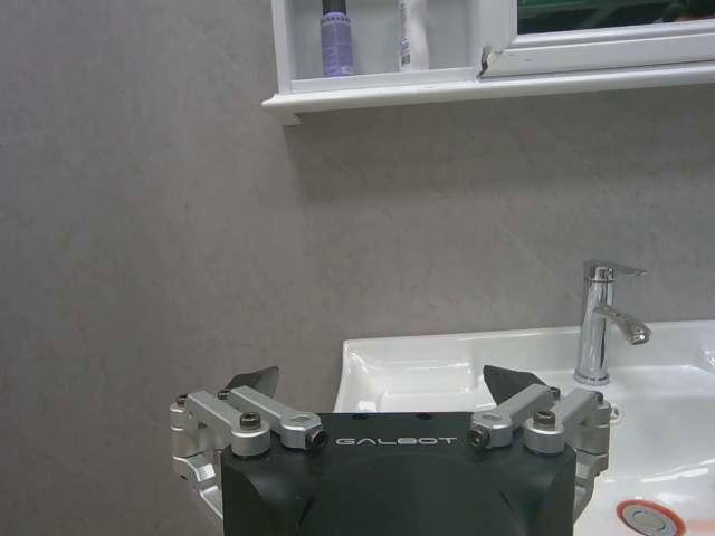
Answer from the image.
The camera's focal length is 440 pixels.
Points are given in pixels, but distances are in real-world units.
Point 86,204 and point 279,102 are 40.3 centimeters apart.
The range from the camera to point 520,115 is 68.0 centimeters.
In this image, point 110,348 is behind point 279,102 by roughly 19.1 centimeters.
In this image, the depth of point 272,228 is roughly 72.9 centimeters.
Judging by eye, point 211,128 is 70.7 centimeters from the camera.
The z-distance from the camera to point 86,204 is 73.7 centimeters.
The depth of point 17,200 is 74.2 centimeters.
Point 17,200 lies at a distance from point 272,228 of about 44.4 centimeters.
